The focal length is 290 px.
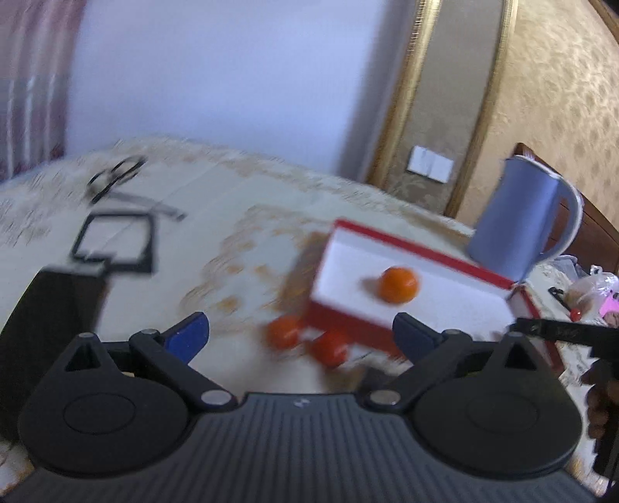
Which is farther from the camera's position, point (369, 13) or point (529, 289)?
point (369, 13)

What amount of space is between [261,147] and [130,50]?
0.642 meters

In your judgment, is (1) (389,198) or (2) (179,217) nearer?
(2) (179,217)

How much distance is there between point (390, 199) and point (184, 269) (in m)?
0.553

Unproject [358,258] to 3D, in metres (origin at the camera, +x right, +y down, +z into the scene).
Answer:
(0.073, 0.017, 0.365)

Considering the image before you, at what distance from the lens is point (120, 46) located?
2.324ft

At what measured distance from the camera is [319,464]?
0.132 ft

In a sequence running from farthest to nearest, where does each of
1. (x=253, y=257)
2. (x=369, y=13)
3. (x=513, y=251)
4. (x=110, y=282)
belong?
(x=369, y=13)
(x=513, y=251)
(x=253, y=257)
(x=110, y=282)

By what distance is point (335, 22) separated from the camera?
0.752 metres

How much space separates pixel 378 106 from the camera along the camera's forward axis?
2.941 ft

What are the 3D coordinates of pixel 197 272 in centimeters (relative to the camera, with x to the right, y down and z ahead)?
(-9.8, 2.6, 26.2)

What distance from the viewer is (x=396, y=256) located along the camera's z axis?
0.380 meters

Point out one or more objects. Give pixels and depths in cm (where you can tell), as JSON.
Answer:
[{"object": "dark block", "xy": [50, 310]}, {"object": "kettle", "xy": [518, 217], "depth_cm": 41.0}, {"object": "orange fruit", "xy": [399, 285], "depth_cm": 28.1}]

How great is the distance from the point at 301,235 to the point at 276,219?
49 mm

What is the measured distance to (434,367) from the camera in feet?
0.229

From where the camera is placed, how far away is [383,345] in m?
0.224

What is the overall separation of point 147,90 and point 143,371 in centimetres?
105.9

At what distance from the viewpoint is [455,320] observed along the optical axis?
29.6 centimetres
